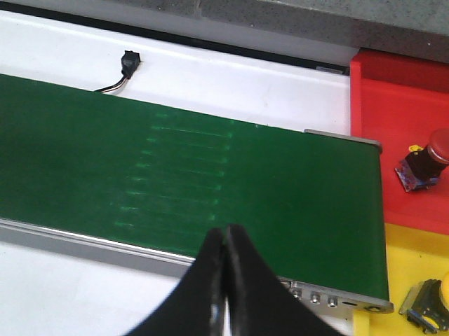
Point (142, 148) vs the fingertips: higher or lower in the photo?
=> In the photo, point (142, 148) appears higher than the fingertips.
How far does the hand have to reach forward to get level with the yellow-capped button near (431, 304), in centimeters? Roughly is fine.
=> Something like 14 cm.
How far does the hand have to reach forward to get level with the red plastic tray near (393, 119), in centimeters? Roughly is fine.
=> Something like 35 cm.
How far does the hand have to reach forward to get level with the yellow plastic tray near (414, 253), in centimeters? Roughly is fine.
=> Something like 21 cm.
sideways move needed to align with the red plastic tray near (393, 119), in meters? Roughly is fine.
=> 0.22 m to the right, more or less.
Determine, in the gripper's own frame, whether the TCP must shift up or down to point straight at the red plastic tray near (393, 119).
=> To aim directly at the red plastic tray near (393, 119), the end effector must shift, in its own frame, down.
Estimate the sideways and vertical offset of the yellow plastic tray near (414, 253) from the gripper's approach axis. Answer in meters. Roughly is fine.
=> Aligning the claw with the yellow plastic tray near (414, 253) in gripper coordinates takes 0.19 m to the right and 0.14 m down.
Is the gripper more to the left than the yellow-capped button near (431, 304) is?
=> Yes
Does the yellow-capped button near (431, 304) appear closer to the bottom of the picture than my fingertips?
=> Yes.
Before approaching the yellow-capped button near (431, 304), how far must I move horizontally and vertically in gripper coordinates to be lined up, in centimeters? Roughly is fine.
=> The gripper should go 17 cm to the right and 15 cm down.
